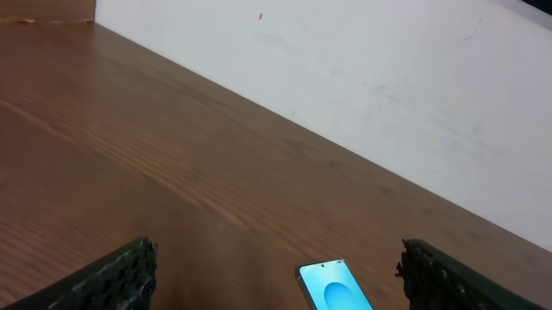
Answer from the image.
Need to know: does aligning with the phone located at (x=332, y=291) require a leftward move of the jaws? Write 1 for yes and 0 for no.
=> 0
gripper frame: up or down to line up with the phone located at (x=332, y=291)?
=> down
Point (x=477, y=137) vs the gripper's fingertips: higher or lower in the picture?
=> higher
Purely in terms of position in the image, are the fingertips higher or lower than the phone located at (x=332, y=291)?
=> higher
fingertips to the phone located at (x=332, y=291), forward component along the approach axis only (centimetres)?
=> 12.7
